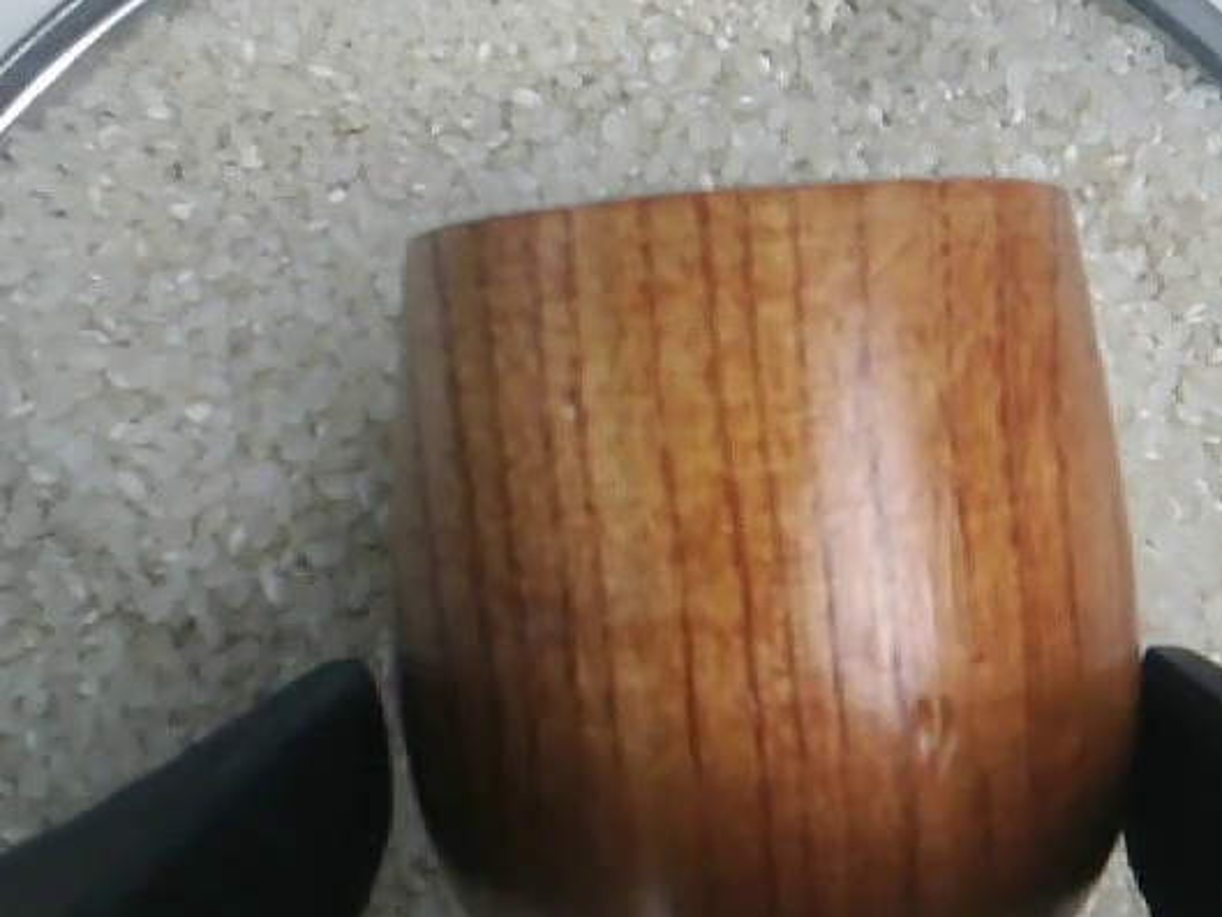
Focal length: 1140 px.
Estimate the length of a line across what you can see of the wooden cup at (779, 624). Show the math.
Physical size ≈ 6.8 cm
Opposite edges: (399, 658), (1136, 594)
Apparent size = √((1136 − 399)² + (658 − 594)²) = 740 px
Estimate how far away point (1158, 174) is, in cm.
16.5
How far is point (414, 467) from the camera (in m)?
0.10
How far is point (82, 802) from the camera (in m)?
0.14
